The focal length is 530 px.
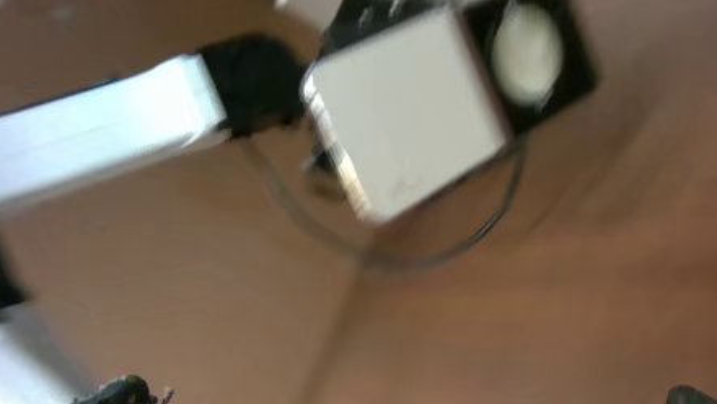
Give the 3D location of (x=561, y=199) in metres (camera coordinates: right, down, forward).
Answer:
(0.174, -0.002, 0.437)

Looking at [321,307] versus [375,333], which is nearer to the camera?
[375,333]

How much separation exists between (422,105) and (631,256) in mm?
183

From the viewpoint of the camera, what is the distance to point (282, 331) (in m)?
0.99

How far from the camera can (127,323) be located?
936 mm

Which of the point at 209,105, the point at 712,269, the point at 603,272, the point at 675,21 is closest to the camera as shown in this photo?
the point at 712,269

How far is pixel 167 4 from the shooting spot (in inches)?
40.65

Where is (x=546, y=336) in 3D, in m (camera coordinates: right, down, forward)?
(0.134, 0.095, 0.361)

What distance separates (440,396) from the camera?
0.45 meters

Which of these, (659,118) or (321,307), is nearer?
(659,118)

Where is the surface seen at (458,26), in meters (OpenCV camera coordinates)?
(0.048, -0.084, 0.251)

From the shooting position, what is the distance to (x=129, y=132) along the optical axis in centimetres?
35.9

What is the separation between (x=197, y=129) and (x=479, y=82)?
0.20m

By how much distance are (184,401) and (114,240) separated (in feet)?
1.00

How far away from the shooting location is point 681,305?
268 mm

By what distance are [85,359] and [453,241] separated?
0.67 metres

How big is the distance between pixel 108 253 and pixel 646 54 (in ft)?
2.88

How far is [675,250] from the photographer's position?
29.1 cm

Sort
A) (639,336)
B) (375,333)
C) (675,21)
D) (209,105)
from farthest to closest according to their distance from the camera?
1. (375,333)
2. (675,21)
3. (209,105)
4. (639,336)

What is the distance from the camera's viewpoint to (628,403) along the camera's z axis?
0.877 ft

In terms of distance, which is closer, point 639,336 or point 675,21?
point 639,336

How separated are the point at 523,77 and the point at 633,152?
17.1 centimetres

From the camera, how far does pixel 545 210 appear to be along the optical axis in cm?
45.3
